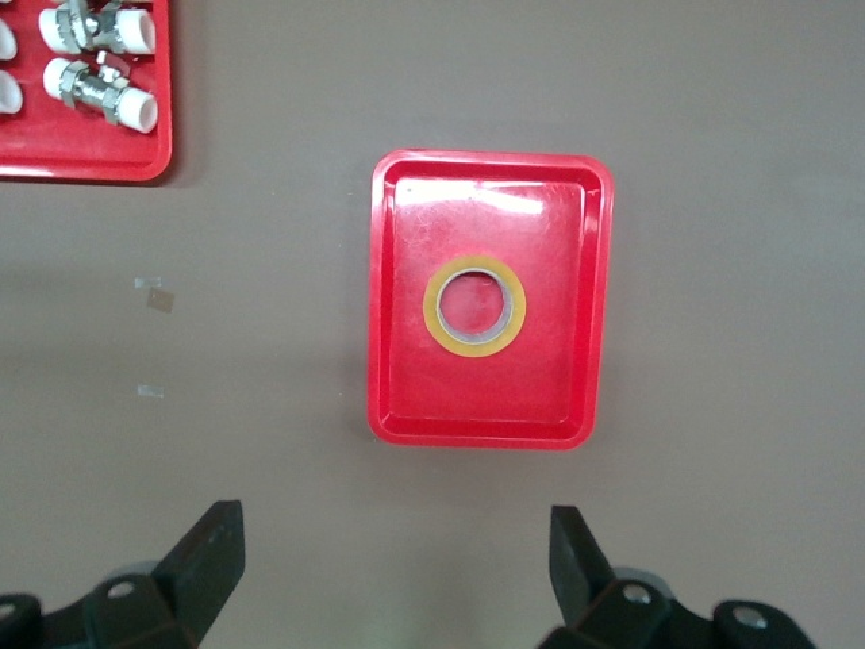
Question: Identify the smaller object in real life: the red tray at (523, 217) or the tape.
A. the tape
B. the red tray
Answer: A. the tape

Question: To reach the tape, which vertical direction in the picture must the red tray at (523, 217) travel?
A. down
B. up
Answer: A. down

